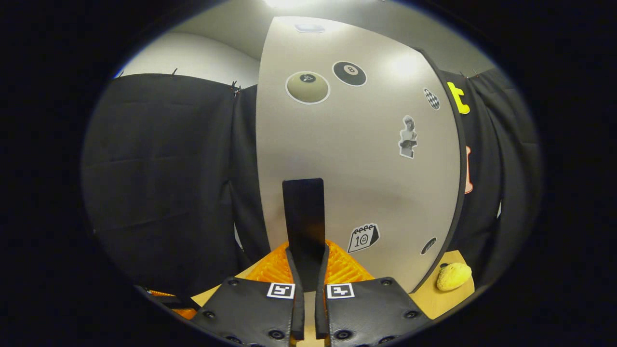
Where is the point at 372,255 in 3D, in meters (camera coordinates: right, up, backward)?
(0.074, -0.105, -0.149)

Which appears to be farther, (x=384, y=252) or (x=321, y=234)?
(x=384, y=252)

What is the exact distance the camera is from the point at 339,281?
0.072 m

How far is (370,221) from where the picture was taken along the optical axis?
0.147 m

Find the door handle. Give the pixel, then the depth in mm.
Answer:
(303, 217), 101 mm

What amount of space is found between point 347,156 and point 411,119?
0.121 metres

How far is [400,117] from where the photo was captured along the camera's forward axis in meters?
0.152

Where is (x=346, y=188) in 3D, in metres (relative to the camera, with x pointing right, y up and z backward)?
(0.034, -0.012, -0.139)

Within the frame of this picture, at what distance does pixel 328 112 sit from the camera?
13.1 centimetres

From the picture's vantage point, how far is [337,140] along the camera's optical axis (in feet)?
0.441

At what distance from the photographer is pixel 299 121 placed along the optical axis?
0.414 ft

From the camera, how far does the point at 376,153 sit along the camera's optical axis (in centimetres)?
14.4

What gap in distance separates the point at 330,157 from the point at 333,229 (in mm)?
77

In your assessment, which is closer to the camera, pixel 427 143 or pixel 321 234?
pixel 321 234

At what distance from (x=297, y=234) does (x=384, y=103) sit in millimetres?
179

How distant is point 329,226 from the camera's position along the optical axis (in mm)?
138

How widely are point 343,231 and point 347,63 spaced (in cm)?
21.2
